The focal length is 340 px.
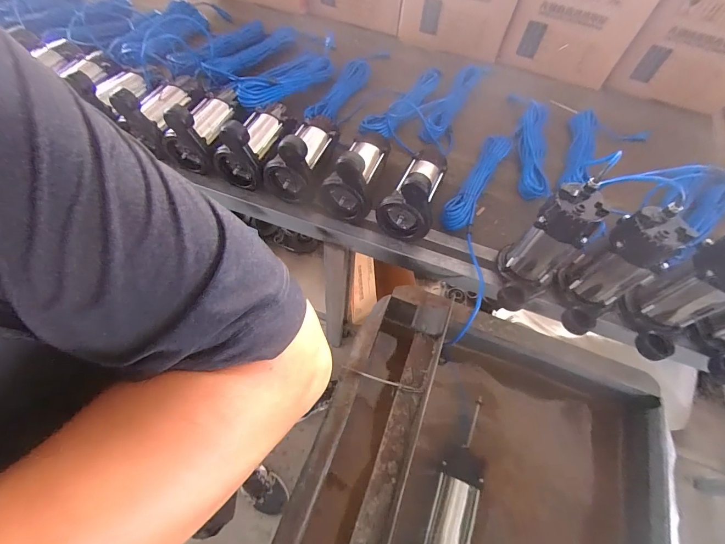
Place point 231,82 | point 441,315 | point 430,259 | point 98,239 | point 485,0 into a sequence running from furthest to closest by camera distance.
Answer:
point 485,0, point 231,82, point 430,259, point 441,315, point 98,239

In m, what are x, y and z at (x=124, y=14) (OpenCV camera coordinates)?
(-0.711, -0.768, 1.024)

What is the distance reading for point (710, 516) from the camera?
47.29 inches

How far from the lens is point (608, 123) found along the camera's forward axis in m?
1.105

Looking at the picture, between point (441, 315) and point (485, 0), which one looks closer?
point (441, 315)

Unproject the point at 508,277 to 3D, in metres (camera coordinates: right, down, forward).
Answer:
(0.310, 0.012, 0.726)

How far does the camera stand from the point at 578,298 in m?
0.713

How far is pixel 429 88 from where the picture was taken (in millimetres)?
1034

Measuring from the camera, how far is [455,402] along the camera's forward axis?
0.794 metres

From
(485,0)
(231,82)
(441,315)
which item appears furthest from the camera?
(485,0)

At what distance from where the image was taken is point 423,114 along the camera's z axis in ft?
3.077

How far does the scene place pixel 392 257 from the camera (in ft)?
2.623

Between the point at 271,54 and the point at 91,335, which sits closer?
the point at 91,335

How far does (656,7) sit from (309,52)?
3.146 ft

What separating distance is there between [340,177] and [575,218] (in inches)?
17.21

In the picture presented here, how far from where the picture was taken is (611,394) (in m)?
0.698

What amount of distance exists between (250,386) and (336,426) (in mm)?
478

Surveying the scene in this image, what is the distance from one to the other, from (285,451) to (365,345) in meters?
0.837

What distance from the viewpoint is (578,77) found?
110.0cm

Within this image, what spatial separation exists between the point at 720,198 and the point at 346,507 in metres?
1.135

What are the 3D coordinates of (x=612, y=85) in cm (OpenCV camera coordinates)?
(79.3, -59.2, 108.8)

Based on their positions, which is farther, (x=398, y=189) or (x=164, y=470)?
(x=398, y=189)

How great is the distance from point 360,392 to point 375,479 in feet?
0.867
